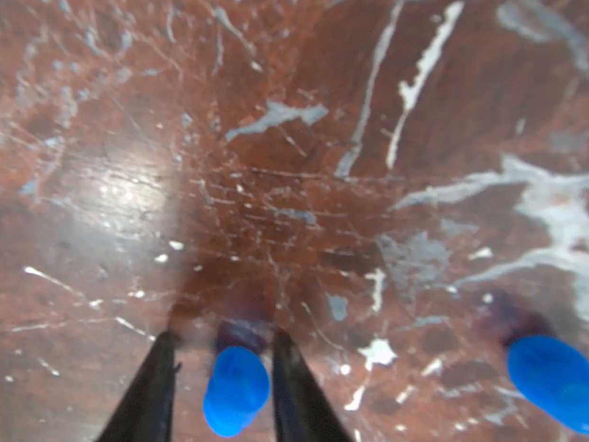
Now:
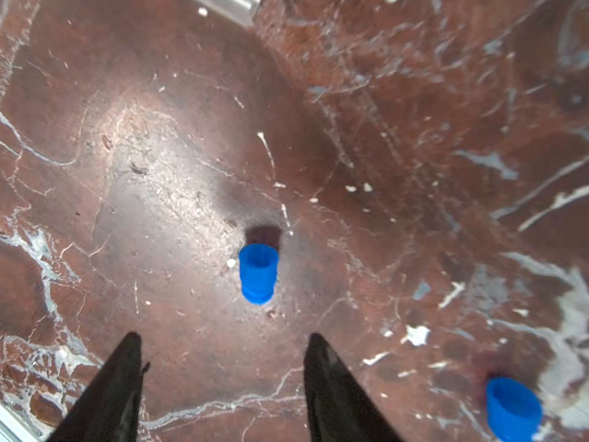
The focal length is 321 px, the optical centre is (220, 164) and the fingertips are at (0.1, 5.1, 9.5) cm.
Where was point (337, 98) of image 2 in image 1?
[54, 179]
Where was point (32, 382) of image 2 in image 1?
out of view
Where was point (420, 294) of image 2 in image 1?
[340, 311]
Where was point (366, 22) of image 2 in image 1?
out of view
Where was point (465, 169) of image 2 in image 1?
[256, 148]
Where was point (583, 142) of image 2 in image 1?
out of view
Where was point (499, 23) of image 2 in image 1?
out of view
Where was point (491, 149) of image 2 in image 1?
[264, 101]
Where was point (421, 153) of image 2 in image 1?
[191, 168]
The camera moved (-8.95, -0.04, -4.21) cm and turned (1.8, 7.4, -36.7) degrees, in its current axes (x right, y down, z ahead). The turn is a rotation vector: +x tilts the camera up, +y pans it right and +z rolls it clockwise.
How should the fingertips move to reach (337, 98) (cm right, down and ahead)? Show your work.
Match in image 1: (54, 179)
Lens distortion: small
Corrected for the turn = (54, 179) rotated by (-1.8, -7.4, 36.7) degrees = (24, 67)
Disparity in x = 24 − 337 = -313 px
Pixels from centre = 24 − 220 = -196 px
Depth = (focal length × move right − pixels from centre × move ahead) / disparity = (321 × (-8.95) − (-196) × (-4.21)) / (-313) = (-2872.95 − 825.16) / (-313) = -3698.11 / (-313) = 11.8 cm
Right of the camera = (x − centre x) × depth / focal length = (337 − 220) × 11.8 / 321 = 4.3 cm
Down from the camera = (y − centre y) × depth / focal length = (98 − 164) × 11.8 / 321 = -2.4 cm
From the fingertips = (right, down, depth) − fingertips = (4.3, -2.4, 11.8) − (0.1, 5.1, 9.5) = (4.2, -7.5, 2.3) cm
Is that point where the fingertips would close? no
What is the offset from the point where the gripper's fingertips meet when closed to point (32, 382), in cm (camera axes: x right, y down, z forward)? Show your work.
Match in image 1: out of view, so can't triangulate
Depth by eye ≈ 19.0 cm
Right of the camera ≈ -11.1 cm
Down from the camera ≈ 12.1 cm
From the fingertips = (right, down, depth) − fingertips = (-11.1, 12.1, 19.0) − (0.1, 5.1, 9.5) = (-11.2, 7.0, 9.5) cm
Is that point where the fingertips would close? no
